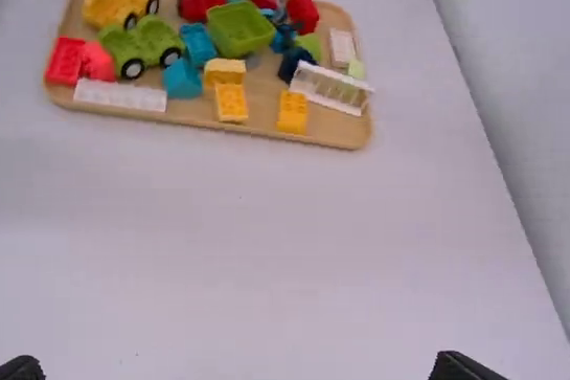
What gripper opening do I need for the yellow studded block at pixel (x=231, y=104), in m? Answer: roughly 0.032 m
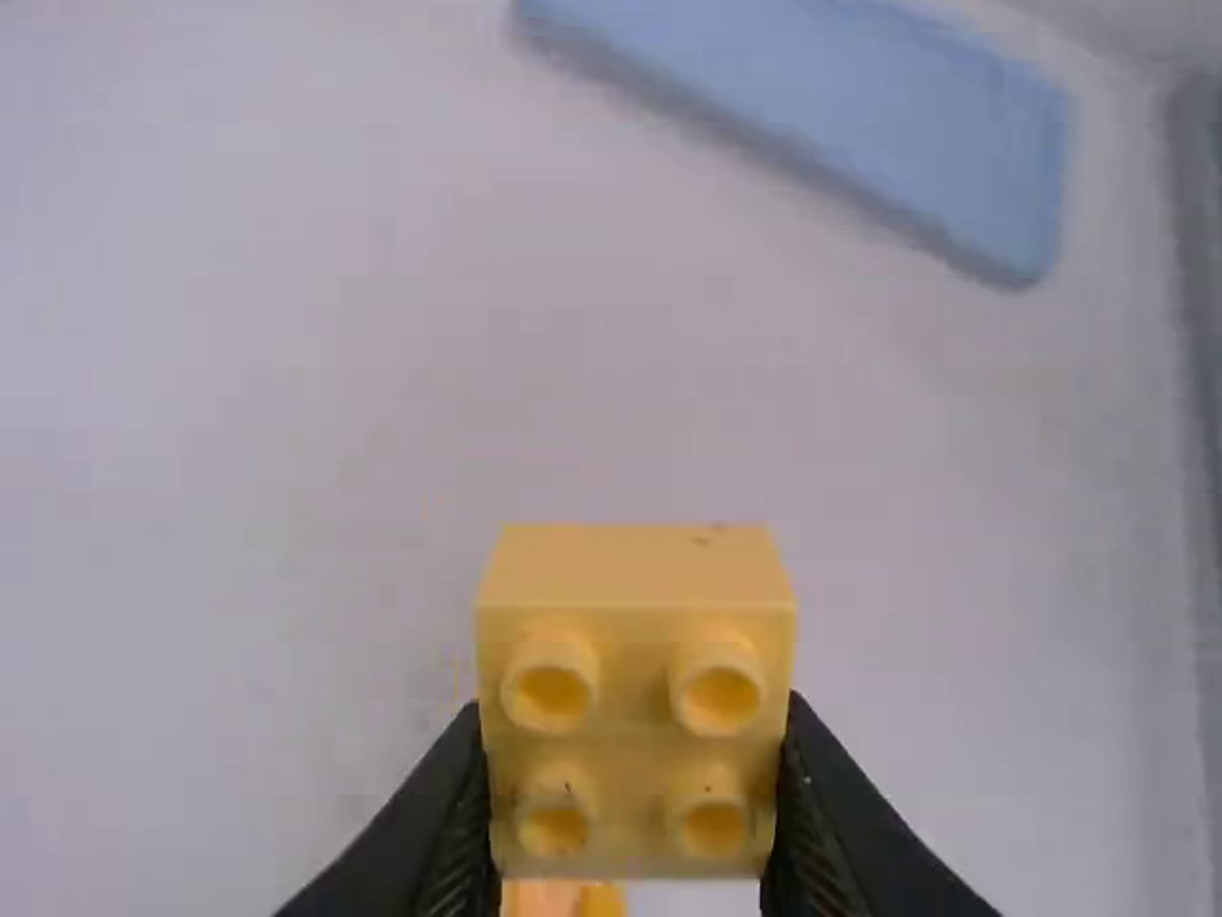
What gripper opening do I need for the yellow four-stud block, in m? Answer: roughly 0.033 m
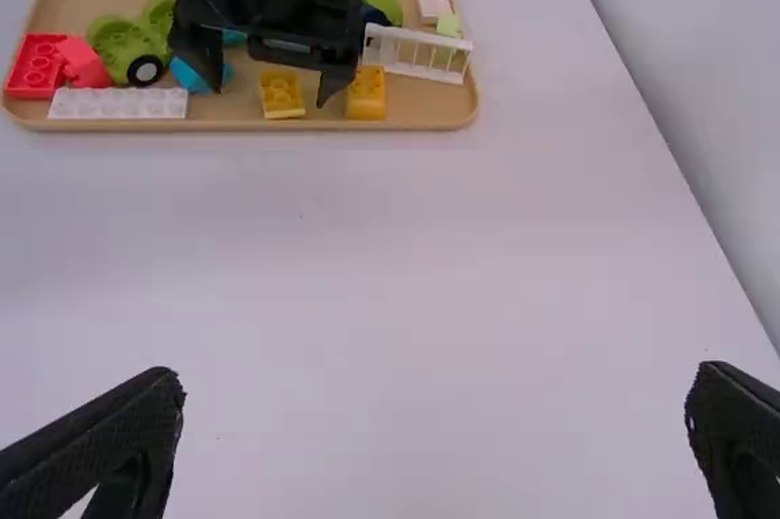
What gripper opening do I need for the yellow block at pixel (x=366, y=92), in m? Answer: roughly 0.032 m
